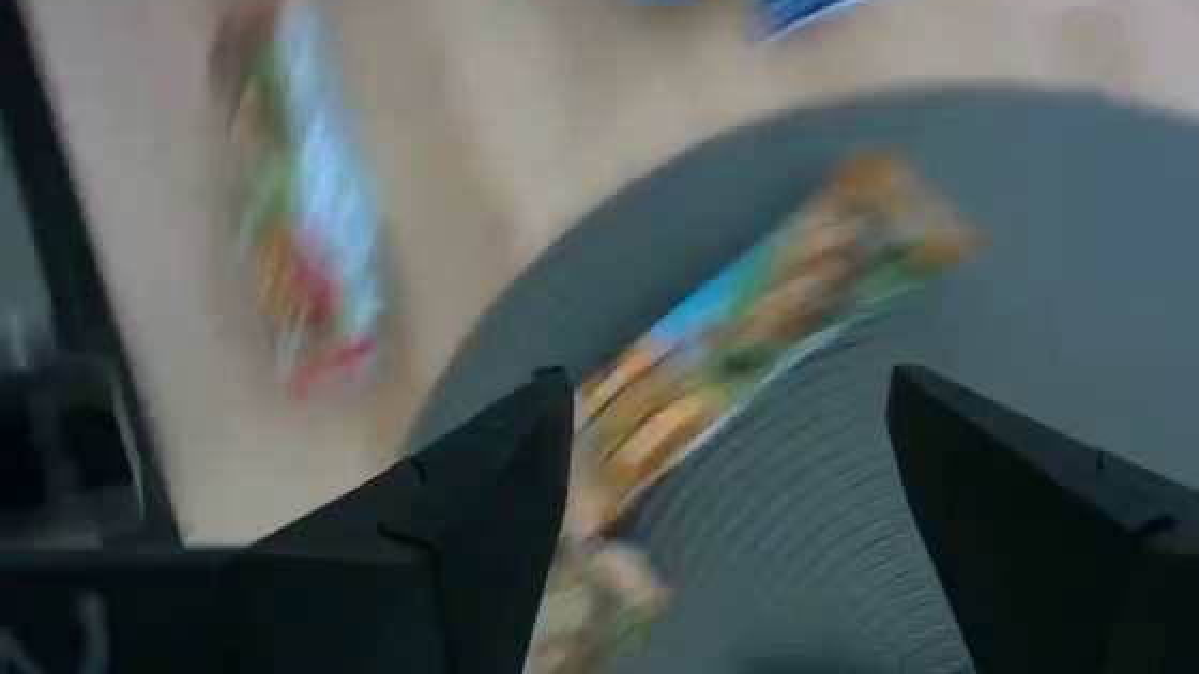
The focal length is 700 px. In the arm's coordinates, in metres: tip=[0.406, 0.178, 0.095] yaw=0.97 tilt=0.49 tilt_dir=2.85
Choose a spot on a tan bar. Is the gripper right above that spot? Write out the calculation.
Tan bar: pixel (773, 311)
Spot straight below the gripper: (772, 386)
Gap right in the image ≈ 0.001 m
Gap up in the image ≈ 0.022 m
Image right, in the arm's axes = (cos(yaw), sin(yaw)) = (cos(0.97), sin(0.97)) = (0.565, 0.825)
Image up, in the arm's axes = (-sin(yaw), cos(yaw)) = (-0.825, 0.565)
Move = gap right × image right + gap up × image up = 0.001 × (0.565, 0.825) + 0.022 × (-0.825, 0.565) = (-0.018, 0.013) m
Goal = tip + move = (0.406, 0.178) + (-0.018, 0.013) = (0.388, 0.191) m
Length of the move = √((-0.018)² + 0.013²) = 0.022 m
Lined up (within 0.02 m)? 0.022 ≥ 0.02, so no
